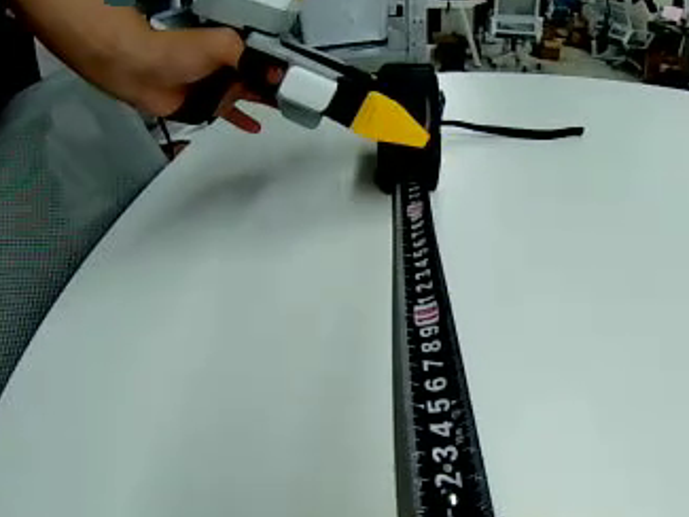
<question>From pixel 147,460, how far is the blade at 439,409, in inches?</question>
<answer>4.9 inches.</answer>
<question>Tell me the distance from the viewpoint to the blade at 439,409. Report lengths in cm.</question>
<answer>14.8 centimeters.</answer>
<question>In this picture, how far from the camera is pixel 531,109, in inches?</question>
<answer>18.3 inches.</answer>
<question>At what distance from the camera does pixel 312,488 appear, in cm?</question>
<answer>14.4 centimeters.</answer>
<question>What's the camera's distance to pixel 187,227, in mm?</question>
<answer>328 millimeters.</answer>
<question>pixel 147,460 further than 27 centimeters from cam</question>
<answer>No.</answer>
